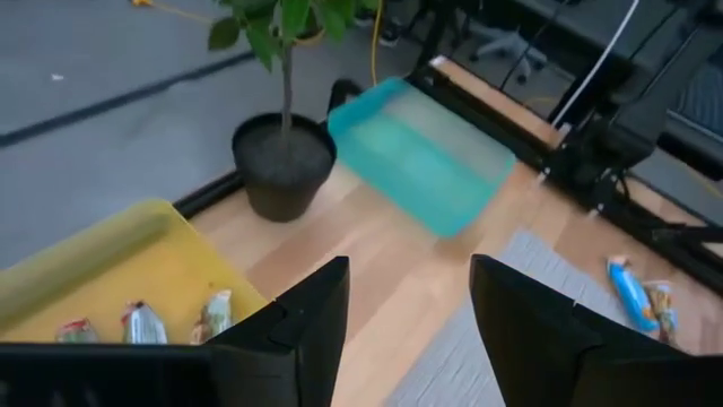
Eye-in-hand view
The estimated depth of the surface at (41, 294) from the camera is 1 foot.
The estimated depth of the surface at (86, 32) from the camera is 6 feet.
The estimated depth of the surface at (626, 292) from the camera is 2 feet.
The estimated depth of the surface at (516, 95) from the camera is 9 feet.
